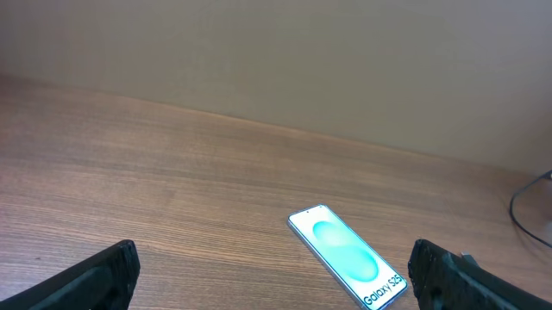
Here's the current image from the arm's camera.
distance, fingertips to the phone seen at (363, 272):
25.7 centimetres
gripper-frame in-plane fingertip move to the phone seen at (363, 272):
right by 9.8 centimetres, then down by 18.3 centimetres
